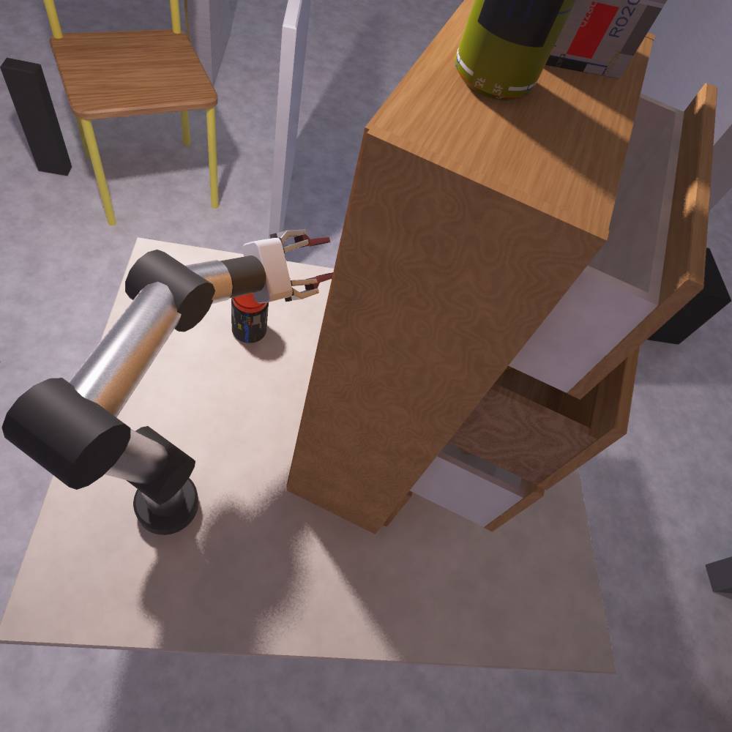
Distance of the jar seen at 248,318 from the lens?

Roughly 97.1 centimeters.

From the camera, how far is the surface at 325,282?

Looks like 115.8 centimeters.

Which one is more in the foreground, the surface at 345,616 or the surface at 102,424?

The surface at 102,424, it seems.

